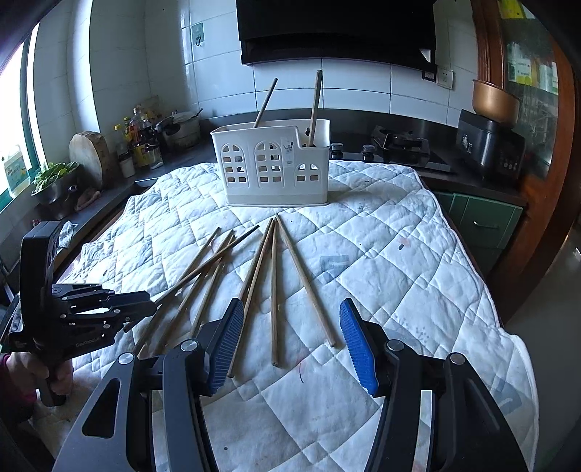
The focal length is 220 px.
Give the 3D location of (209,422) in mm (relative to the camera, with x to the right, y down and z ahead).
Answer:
(-68, 148, 138)

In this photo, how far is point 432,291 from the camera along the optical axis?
0.226 metres

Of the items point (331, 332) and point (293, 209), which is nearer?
point (331, 332)

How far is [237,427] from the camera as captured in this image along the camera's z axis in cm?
13.6

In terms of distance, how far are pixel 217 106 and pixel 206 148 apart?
0.301m

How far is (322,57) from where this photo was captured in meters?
0.710

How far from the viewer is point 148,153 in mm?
746

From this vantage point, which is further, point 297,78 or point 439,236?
point 297,78

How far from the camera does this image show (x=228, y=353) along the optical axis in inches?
3.54

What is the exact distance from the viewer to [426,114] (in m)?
0.815

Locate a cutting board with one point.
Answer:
(89, 153)

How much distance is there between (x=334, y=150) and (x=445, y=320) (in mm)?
623

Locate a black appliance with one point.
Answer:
[490,145]

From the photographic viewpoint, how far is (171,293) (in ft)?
0.806

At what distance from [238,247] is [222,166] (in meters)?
0.156

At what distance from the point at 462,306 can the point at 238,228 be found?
1.109 feet

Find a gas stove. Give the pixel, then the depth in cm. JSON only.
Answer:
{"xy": [399, 149], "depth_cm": 69.9}

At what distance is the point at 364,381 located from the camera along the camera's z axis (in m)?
0.074

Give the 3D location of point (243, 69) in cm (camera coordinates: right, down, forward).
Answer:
(-22.3, -86.9, 82.3)

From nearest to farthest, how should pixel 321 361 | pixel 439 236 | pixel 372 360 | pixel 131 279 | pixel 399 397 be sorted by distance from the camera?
1. pixel 399 397
2. pixel 372 360
3. pixel 321 361
4. pixel 131 279
5. pixel 439 236
